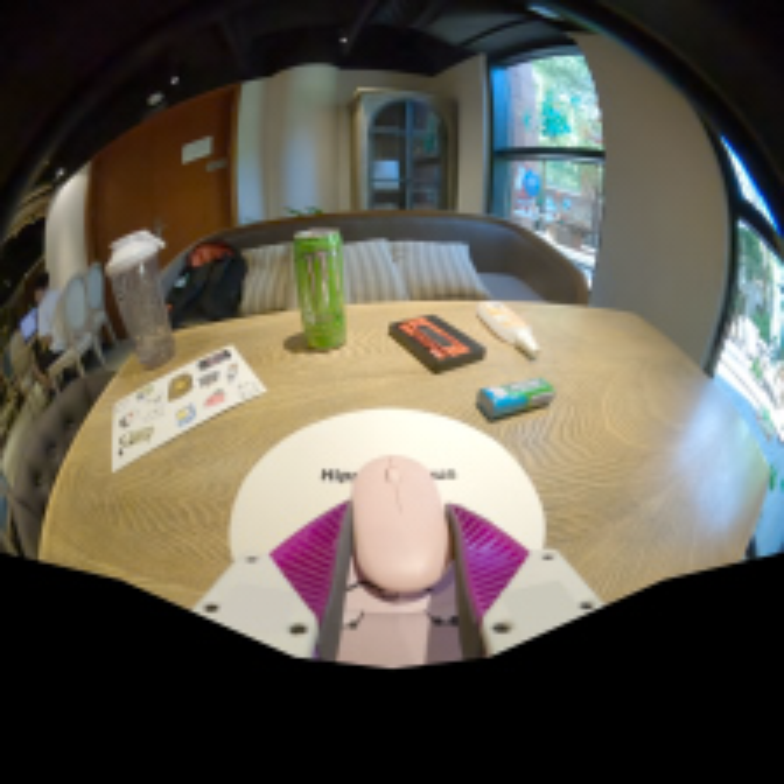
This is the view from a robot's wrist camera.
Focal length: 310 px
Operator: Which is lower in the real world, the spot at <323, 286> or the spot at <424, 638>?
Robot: The spot at <424, 638>
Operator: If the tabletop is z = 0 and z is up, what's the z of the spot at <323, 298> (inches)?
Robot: 2.8 inches
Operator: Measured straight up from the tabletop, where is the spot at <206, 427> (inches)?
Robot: 0.0 inches
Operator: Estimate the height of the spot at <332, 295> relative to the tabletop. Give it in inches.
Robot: 2.9 inches
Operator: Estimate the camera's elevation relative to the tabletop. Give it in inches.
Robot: 7.7 inches
